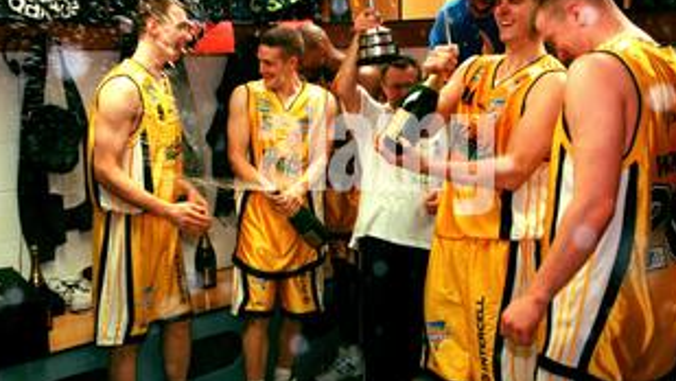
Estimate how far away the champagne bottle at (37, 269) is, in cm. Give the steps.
Edge pixels: (31, 245), (40, 288)
True size ≈ 16.1 cm
Size in pixels = sqrt((40 - 31)^2 + (288 - 245)^2) = 44 px
Focal length ≈ 760 px
Distance from the camera = focal length * true size / size in pixels = 760 * 16.1 / 44 = 278.1 cm
